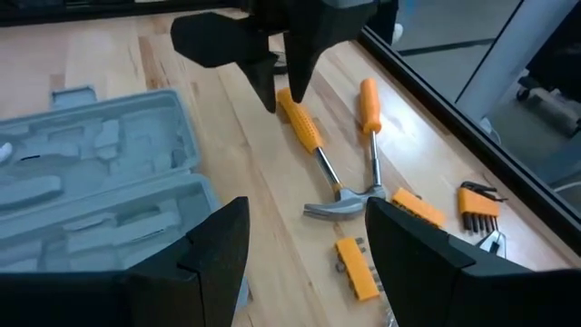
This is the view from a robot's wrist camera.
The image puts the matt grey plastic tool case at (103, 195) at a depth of 24.8 cm.
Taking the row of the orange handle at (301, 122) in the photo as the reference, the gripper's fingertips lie below it.
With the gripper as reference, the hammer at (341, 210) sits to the right.
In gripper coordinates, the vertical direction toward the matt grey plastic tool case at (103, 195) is down.
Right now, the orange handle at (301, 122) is 23.2 cm from the gripper tips.
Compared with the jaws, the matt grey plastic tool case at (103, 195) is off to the left.
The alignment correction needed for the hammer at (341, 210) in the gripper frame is 3.6 cm right and 7.6 cm down.
